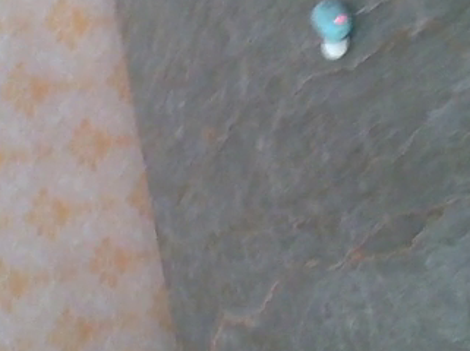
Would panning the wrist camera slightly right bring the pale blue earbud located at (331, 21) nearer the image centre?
yes
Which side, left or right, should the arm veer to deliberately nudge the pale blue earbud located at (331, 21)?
right
